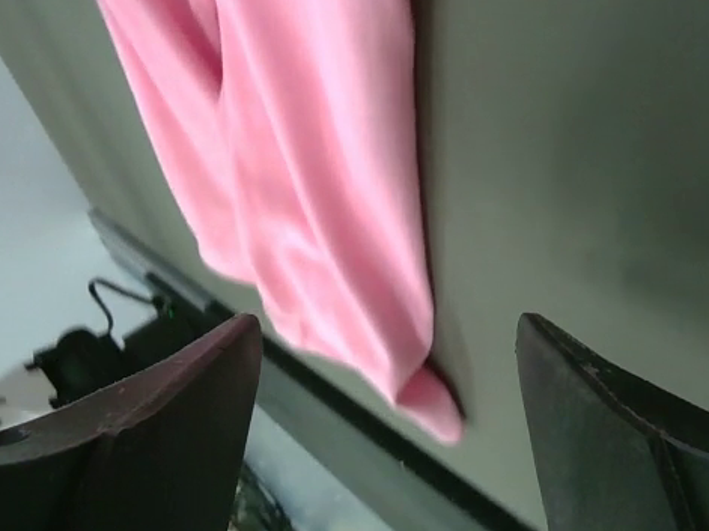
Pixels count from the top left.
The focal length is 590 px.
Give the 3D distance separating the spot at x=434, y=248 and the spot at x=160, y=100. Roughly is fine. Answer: 17 centimeters
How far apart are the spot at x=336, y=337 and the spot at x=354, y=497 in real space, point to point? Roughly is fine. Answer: 31 centimeters
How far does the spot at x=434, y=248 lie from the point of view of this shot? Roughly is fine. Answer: 20 centimeters
